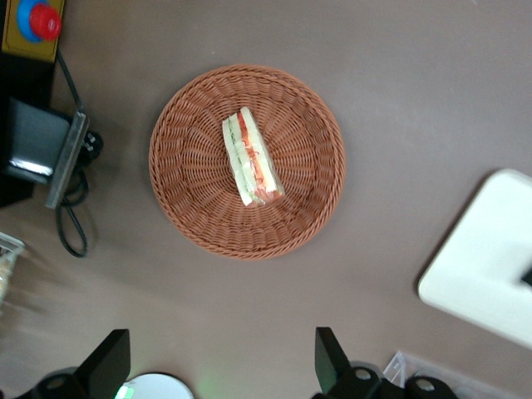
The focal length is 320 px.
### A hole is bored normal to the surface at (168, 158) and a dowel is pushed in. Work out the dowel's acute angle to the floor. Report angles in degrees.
32

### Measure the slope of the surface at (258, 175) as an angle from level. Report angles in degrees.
42

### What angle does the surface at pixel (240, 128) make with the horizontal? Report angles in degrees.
51

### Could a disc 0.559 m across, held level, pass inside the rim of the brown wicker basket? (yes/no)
no

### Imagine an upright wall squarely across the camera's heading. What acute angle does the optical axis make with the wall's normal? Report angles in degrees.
74

